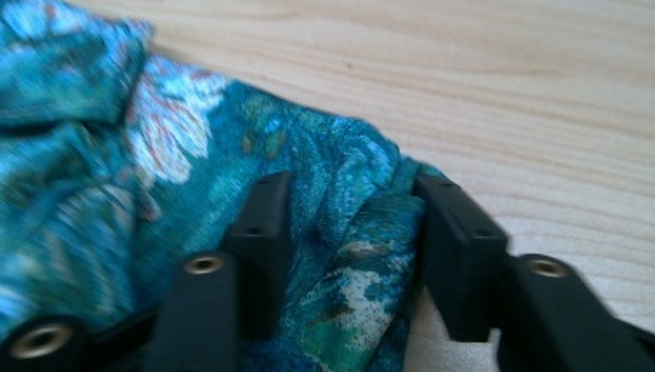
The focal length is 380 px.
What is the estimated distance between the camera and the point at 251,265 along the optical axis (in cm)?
7.1

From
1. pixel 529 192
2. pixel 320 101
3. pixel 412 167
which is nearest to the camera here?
pixel 412 167

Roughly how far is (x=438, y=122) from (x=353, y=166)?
0.06m

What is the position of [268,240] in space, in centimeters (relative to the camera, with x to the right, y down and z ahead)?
(-1.1, 1.0, 7.0)

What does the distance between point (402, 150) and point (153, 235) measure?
0.08 meters

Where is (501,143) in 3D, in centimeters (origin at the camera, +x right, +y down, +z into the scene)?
(6.0, -1.5, 13.2)

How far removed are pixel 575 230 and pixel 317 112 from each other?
0.09 metres

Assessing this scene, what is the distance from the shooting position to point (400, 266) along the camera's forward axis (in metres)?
0.08

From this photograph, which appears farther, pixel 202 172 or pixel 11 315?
pixel 202 172

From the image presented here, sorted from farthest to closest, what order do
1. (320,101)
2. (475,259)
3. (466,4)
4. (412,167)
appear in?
(466,4)
(320,101)
(412,167)
(475,259)

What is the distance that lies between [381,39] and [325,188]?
9.9cm

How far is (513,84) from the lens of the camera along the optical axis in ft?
0.48

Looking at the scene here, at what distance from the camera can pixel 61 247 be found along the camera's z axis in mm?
103

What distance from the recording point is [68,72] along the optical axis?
0.13 m

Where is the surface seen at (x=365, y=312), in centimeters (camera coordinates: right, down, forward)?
(0.8, 2.5, 7.5)

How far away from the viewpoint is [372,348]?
75mm

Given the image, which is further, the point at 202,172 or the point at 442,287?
the point at 202,172

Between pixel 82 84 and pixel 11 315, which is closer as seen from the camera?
pixel 11 315

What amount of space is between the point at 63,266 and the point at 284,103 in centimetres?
7.7

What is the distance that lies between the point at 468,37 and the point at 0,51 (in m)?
0.18

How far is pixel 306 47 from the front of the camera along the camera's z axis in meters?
0.16

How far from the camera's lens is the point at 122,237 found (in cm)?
10.2

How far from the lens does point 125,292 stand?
88 millimetres
